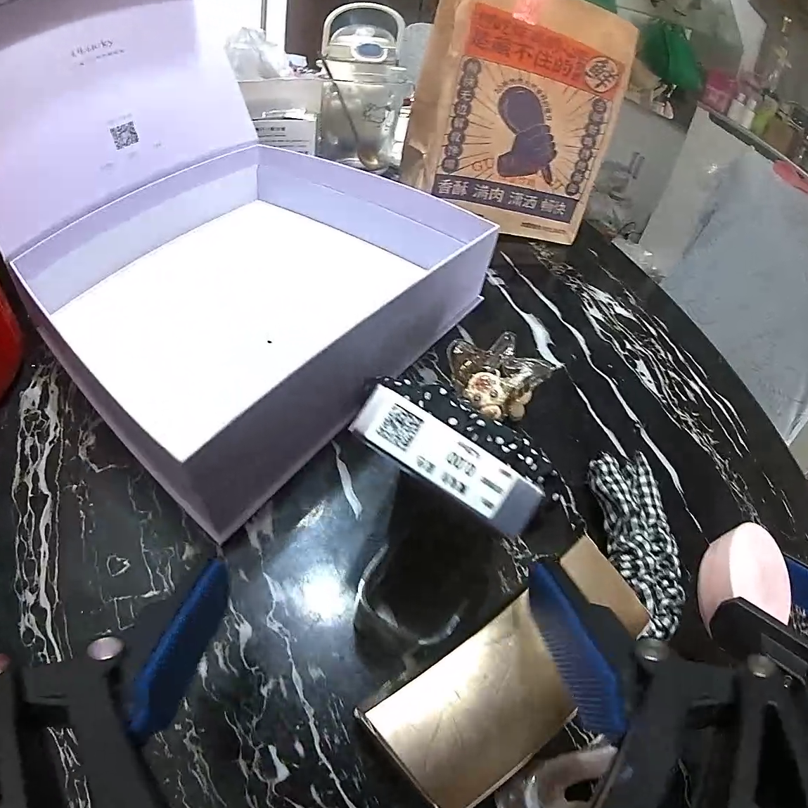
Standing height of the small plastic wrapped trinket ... 1.3 inches
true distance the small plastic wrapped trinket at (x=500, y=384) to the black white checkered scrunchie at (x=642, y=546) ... 3.8 inches
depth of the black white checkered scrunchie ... 6.0 inches
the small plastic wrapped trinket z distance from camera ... 7.4 inches
